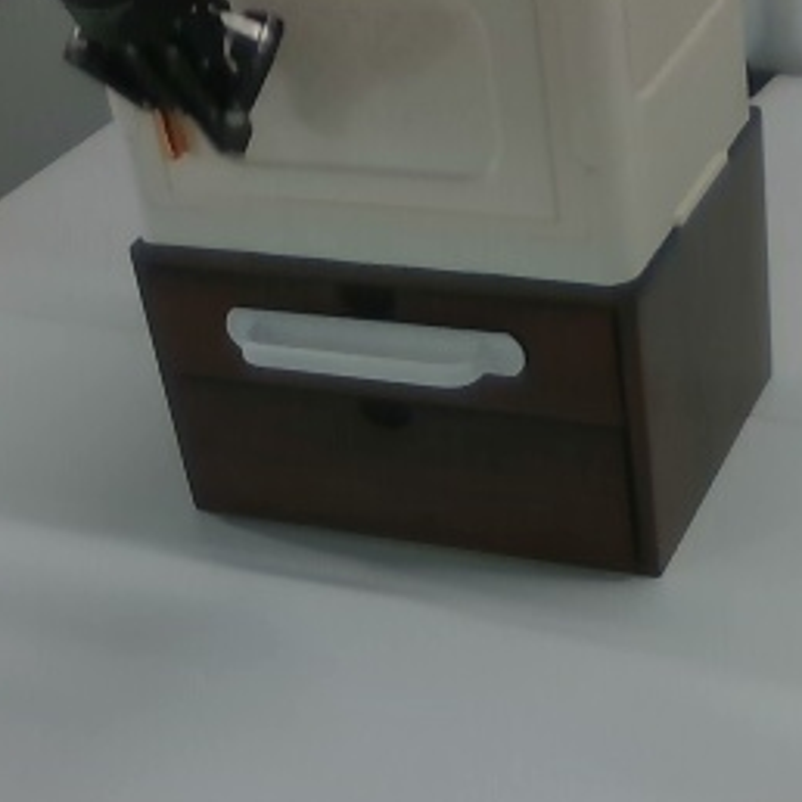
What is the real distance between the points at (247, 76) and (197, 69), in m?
0.027
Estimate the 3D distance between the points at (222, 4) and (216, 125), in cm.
9.1
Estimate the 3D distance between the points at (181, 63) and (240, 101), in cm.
4.4
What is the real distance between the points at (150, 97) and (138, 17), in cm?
10.3
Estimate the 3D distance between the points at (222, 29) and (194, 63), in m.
0.030
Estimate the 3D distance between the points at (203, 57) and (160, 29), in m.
0.047
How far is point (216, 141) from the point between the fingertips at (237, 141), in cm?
1.8
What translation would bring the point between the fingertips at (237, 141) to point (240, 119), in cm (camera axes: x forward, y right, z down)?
-2.9, 0.5, -0.7
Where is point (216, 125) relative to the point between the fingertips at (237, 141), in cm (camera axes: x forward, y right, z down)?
-2.9, -0.9, -0.4
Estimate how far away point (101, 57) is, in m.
1.039
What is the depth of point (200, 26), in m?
0.988
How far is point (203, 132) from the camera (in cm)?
107.8
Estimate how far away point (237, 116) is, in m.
1.065
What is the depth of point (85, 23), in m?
0.967
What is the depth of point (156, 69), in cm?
102.4
